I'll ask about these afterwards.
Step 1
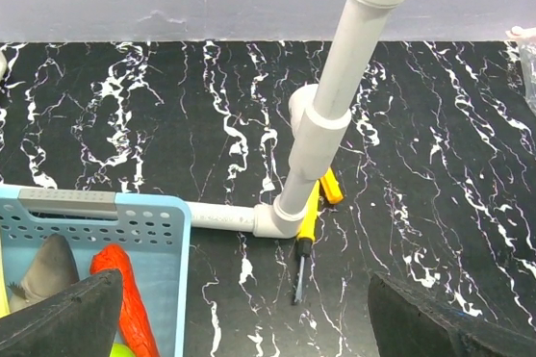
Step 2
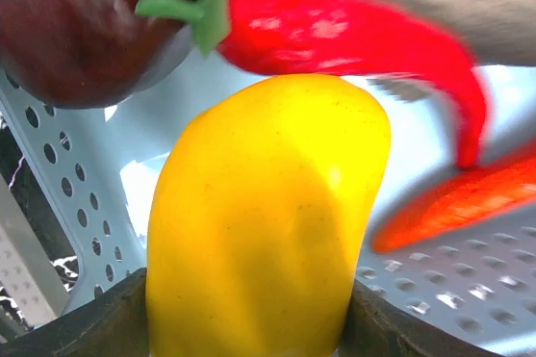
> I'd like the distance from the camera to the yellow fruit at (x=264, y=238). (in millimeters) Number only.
105
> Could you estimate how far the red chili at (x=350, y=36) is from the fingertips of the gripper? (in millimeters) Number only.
89
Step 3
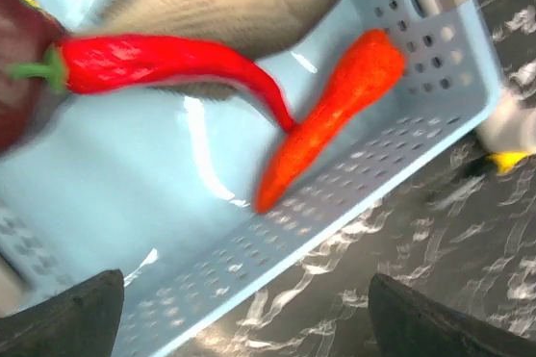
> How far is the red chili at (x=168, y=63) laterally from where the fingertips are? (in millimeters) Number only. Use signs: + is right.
-37
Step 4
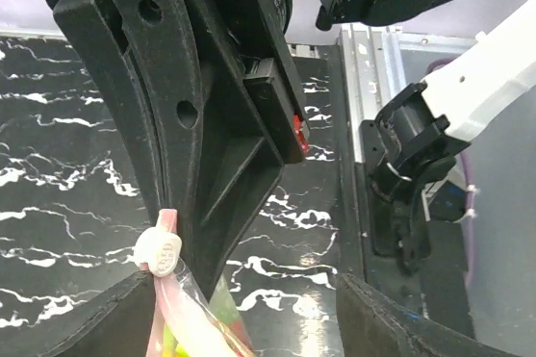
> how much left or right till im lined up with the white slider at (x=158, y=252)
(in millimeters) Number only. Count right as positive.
-29
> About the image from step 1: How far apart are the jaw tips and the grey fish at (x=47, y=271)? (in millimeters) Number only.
265
